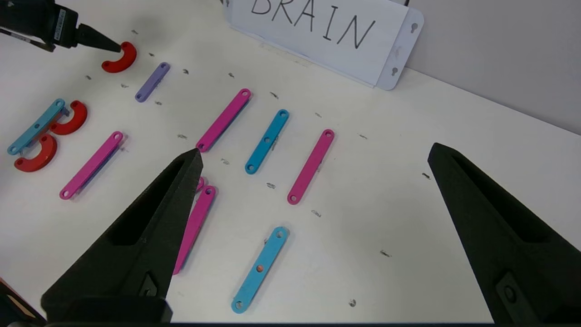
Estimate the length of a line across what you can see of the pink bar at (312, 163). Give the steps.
True span ≈ 13.0 cm
Edge pixels: (290, 204), (331, 130)
Span in pixels = √((331 - 290)² + (204 - 130)²) = 85 px
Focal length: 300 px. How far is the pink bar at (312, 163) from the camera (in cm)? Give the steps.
Distance from the camera = focal length · true span / span in pixels = 300 · 13.0 / 85 = 45.9 cm
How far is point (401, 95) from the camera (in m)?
0.472
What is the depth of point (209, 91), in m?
0.506
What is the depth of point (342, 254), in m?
0.390
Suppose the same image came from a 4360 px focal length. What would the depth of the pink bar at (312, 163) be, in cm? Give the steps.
Distance from the camera = focal length · true span / span in pixels = 4360 · 13.0 / 85 = 666.8 cm
